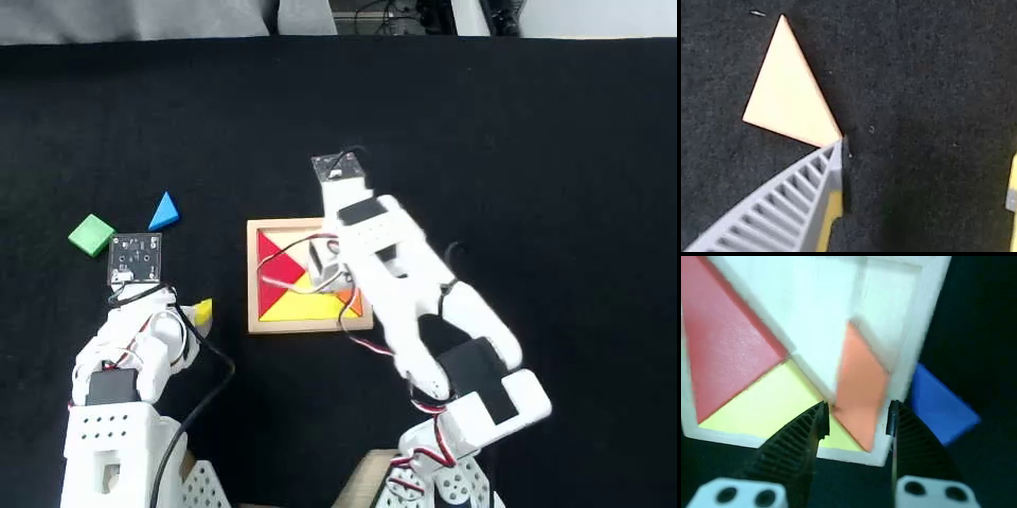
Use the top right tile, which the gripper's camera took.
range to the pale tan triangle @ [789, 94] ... 14.2 centimetres
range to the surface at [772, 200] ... 10.7 centimetres
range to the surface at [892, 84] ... 14.8 centimetres
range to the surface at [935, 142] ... 14.5 centimetres
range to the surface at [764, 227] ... 9.8 centimetres
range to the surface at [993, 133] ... 14.4 centimetres
